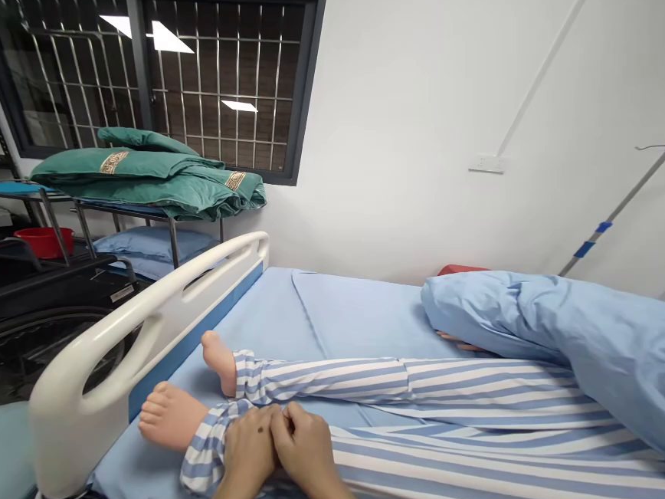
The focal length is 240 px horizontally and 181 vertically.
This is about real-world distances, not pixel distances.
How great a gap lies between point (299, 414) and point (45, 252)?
6.679ft

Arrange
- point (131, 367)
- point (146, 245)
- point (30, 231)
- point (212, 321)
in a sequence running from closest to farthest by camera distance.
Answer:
point (131, 367) → point (212, 321) → point (146, 245) → point (30, 231)

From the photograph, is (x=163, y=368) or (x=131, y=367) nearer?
(x=131, y=367)

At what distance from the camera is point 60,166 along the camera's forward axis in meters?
0.89

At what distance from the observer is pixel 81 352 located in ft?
0.85

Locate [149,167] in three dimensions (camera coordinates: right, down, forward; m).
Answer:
(-0.729, -0.434, 0.879)

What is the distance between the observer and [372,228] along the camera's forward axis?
4.366ft

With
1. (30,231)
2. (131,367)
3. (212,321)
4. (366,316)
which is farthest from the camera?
(30,231)

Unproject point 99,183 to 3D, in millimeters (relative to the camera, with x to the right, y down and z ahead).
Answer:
(-1051, -398, 962)

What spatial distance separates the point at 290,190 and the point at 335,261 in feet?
2.00

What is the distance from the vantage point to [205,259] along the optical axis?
0.51m

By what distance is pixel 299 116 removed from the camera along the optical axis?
3.939ft

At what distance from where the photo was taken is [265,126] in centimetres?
194.6

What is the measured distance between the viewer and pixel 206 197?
0.95 meters

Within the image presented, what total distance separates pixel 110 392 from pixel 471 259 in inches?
63.64

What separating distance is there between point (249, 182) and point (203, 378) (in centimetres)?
105.2

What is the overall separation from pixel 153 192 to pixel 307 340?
938 millimetres

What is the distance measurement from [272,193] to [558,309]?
1321mm

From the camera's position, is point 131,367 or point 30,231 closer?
point 131,367

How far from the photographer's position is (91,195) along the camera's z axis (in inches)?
40.01

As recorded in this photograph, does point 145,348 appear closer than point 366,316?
Yes

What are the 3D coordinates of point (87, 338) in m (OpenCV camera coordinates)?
(-0.322, 0.155, 0.271)

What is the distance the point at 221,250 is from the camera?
1.912ft
